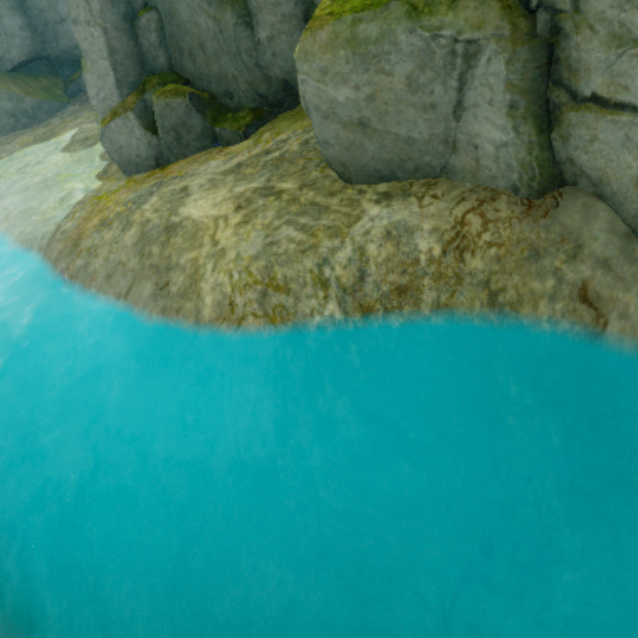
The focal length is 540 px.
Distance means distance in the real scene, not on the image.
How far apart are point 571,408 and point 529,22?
15.4 feet

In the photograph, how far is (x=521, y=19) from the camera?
6.16 m

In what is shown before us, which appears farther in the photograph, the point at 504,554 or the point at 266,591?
the point at 266,591

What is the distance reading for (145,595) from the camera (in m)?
8.43

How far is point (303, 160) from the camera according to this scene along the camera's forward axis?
9725 millimetres

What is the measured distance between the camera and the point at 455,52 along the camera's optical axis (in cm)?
653

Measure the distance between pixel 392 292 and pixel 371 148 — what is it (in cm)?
221

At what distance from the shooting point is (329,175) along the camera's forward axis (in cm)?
888

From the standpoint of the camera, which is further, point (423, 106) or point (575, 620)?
point (423, 106)

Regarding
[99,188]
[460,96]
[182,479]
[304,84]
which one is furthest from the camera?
[99,188]

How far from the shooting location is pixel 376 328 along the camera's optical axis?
7593 mm

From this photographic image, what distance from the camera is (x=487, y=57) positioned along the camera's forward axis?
6402mm

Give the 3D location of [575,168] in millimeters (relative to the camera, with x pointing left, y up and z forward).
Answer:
(-3238, 1928, 6615)

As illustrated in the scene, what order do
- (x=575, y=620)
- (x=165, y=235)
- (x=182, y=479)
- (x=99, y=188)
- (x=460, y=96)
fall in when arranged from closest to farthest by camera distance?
1. (x=575, y=620)
2. (x=460, y=96)
3. (x=182, y=479)
4. (x=165, y=235)
5. (x=99, y=188)

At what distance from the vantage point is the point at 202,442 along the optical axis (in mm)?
8466

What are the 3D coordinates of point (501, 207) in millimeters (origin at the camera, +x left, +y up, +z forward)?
(-2449, 1535, 7102)

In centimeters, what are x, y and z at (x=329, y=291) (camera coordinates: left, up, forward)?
(-15, 45, 783)

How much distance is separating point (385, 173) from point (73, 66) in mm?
25046

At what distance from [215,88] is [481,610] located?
37.2 ft

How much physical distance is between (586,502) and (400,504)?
227 cm

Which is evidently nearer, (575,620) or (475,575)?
(575,620)

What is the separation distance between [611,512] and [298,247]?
16.8 ft

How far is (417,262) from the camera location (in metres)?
7.45
